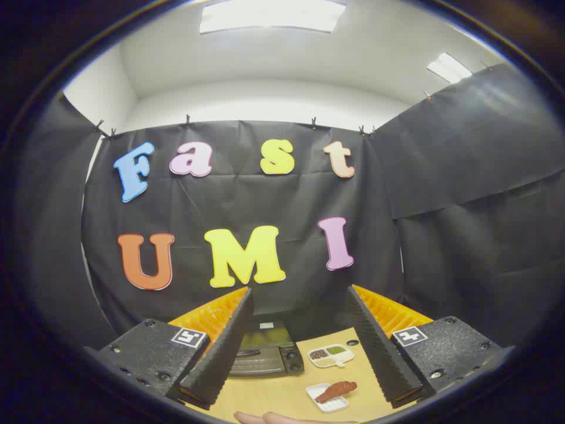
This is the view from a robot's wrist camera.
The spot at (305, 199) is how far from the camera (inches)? about 38.5 in
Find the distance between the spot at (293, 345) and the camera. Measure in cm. about 42.6 cm
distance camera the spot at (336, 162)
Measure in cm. about 109.5 cm
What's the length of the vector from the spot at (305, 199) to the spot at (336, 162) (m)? about 0.367 m
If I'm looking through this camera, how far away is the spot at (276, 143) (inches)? about 41.3 in
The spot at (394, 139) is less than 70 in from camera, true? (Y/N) Y
